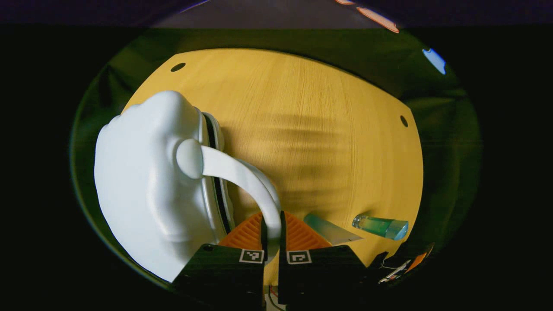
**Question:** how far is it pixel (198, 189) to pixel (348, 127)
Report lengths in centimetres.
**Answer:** 33.8

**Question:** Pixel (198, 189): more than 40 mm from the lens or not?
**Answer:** yes

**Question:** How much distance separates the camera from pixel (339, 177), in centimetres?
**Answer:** 26.5

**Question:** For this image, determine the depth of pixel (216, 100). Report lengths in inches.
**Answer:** 10.6

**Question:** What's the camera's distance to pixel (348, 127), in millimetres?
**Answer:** 302

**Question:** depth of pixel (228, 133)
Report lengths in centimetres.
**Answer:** 25.1

